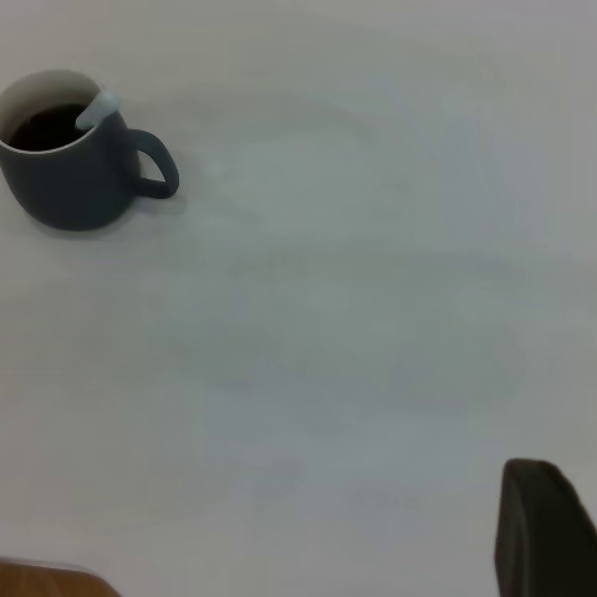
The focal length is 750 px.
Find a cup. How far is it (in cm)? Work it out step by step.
Pixel: (66, 187)
Opposite edges: (46, 71), (112, 222)
Size in pixels = √((112 − 46)² + (222 − 71)²) = 165 px
Real size ≈ 11.6 cm
Depth = focal length × real size / size in pixels = 750 × 11.6 / 165 = 52.7 cm
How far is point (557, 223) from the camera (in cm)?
58.6
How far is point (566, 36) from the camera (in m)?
0.688
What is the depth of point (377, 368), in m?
0.527
